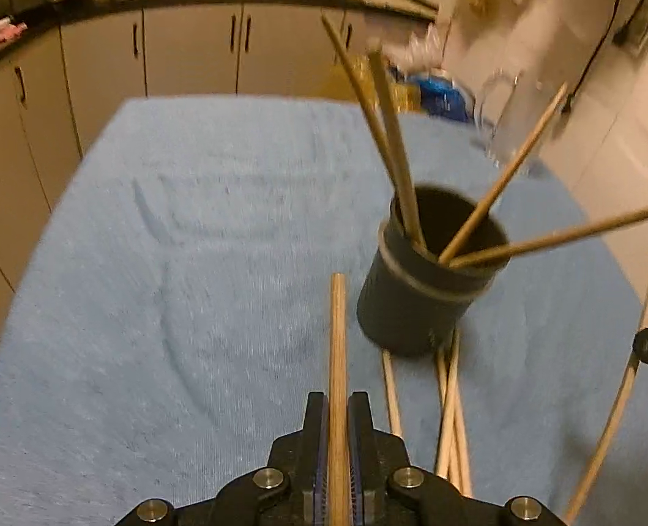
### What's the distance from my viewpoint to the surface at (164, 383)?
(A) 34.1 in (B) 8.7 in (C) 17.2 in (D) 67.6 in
B

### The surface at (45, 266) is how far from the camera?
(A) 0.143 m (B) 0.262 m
B

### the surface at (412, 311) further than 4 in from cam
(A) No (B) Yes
B

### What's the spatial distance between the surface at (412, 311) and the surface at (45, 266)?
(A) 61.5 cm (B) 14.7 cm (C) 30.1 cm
C

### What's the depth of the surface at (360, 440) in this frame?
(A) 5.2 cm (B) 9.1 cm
B

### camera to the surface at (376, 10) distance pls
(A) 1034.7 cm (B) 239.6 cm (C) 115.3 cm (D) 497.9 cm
C

